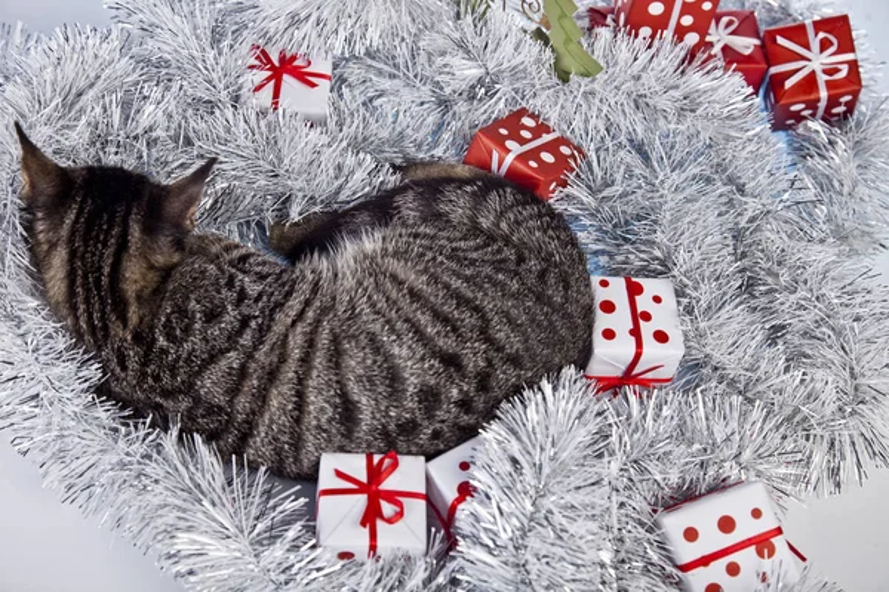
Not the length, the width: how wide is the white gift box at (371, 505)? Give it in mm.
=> 60 millimetres.
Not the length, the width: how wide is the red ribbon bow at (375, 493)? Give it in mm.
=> 55 millimetres.
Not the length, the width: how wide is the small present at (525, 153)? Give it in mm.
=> 48 millimetres.
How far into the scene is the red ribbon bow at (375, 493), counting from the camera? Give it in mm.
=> 702 millimetres.
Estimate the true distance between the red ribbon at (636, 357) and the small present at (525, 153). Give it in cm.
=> 16.7 centimetres.
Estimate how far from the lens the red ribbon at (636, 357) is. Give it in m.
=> 0.778 metres.
